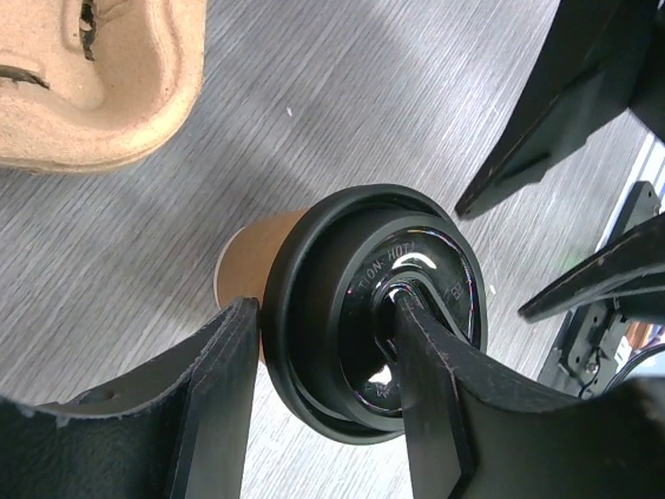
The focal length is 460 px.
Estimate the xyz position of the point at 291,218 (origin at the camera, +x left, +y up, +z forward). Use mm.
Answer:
(15, 11, 166)

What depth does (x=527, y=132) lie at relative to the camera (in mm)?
158

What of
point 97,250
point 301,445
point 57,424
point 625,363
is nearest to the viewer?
point 57,424

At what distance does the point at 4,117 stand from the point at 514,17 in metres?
0.32

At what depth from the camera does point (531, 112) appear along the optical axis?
15.6 centimetres

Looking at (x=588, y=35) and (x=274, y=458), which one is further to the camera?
(x=274, y=458)

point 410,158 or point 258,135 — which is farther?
point 410,158

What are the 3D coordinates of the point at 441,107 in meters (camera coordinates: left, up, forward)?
(-0.069, 0.089, 0.292)

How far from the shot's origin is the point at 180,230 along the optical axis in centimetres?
21.0

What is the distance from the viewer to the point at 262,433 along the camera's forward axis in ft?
0.79

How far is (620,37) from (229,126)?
0.517 feet

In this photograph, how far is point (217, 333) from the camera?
109 mm

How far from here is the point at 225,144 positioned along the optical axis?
218 mm

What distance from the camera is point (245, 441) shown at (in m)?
0.12

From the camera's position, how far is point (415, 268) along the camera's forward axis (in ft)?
0.49

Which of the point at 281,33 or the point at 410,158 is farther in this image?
the point at 410,158

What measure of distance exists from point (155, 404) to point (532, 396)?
5.6 centimetres

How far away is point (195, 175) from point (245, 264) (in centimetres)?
5.8

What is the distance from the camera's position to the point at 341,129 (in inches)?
9.93

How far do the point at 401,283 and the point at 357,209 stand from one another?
2.7cm

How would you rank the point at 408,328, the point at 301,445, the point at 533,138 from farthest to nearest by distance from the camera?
the point at 301,445, the point at 533,138, the point at 408,328

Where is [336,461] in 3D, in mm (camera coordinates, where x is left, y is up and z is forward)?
(-2, -123, 267)

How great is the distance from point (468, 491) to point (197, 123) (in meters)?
0.19
